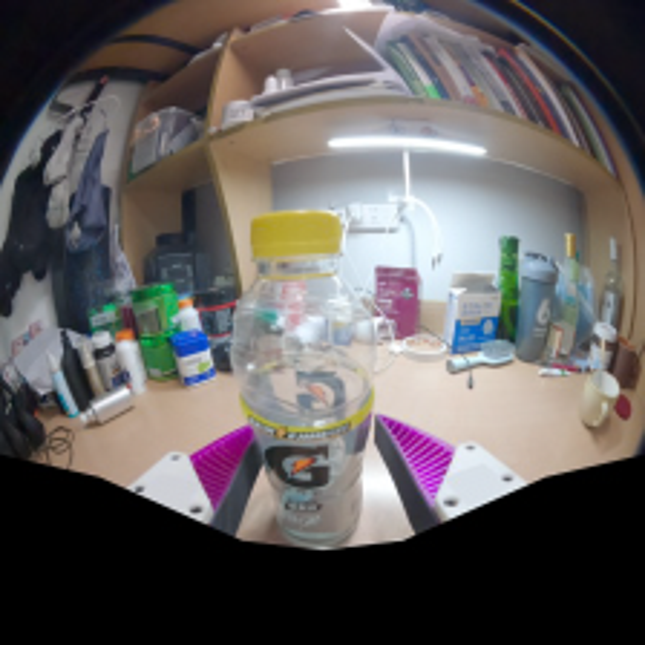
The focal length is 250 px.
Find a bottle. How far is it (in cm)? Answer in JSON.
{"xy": [306, 393], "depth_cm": 8.6}
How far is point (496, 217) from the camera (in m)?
0.55
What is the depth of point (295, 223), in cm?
8.4
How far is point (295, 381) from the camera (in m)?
0.09
